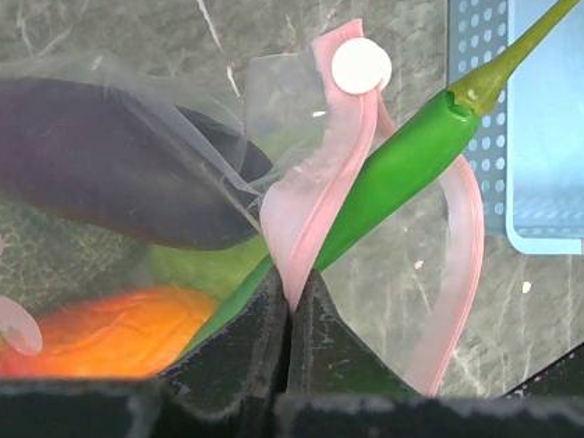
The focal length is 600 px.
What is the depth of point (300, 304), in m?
0.115
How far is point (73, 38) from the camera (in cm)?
36.4
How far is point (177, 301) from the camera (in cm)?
25.0
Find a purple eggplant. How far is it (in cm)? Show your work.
Pixel: (117, 161)
Endpoints: (32, 204), (69, 81)
Size in the image = √((69 − 32)² + (204 − 81)²) = 128 px
Real size ≈ 4.3 cm
Depth = focal length × real size / size in the image = 600 × 4.3 / 128 = 20.2 cm
